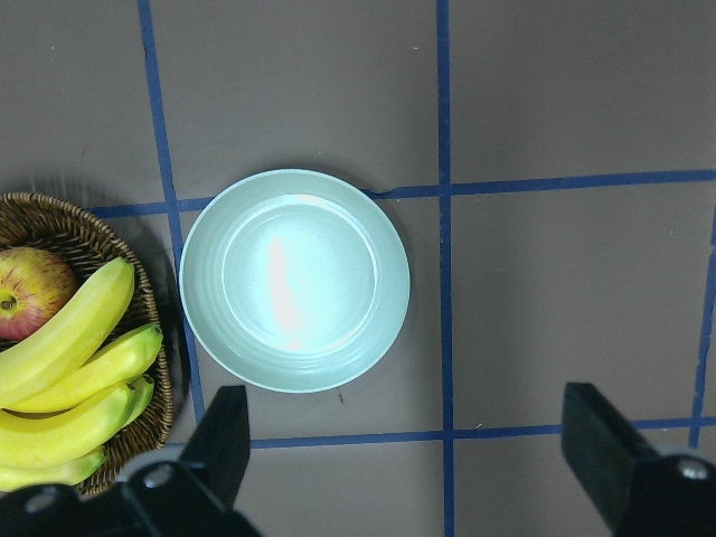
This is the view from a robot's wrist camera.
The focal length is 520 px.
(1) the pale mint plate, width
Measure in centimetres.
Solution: 20.1 centimeters or so.
